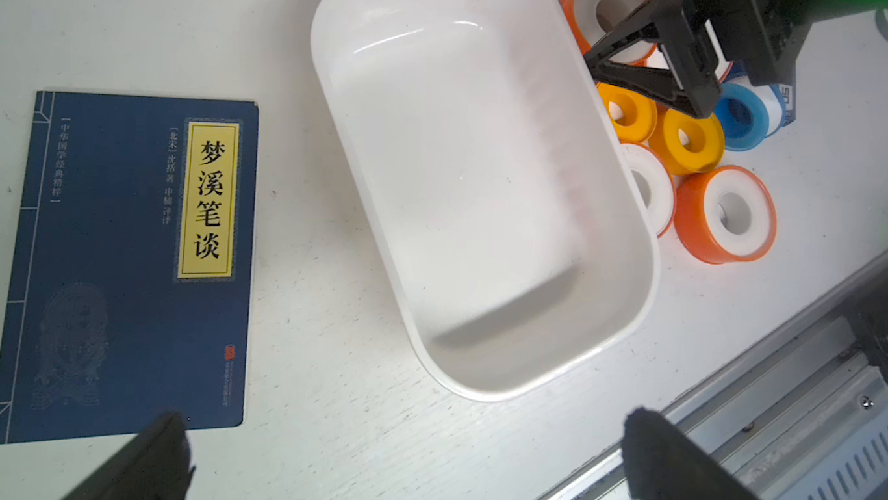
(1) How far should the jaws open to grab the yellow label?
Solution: Roughly 3.0 cm.
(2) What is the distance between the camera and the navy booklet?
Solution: 24.8 cm or so.
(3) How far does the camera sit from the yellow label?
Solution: That's 26.7 cm.
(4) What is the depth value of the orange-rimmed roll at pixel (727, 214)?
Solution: Close to 34.7 cm.
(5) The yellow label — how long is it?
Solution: My estimate is 9.1 cm.
